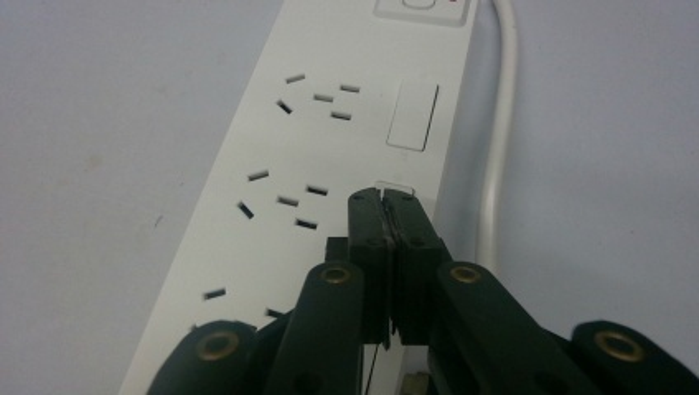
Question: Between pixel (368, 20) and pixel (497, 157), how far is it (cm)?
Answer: ~7.9 cm

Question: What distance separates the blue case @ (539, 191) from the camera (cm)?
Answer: Can't see any blue case

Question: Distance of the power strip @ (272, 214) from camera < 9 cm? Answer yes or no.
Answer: No

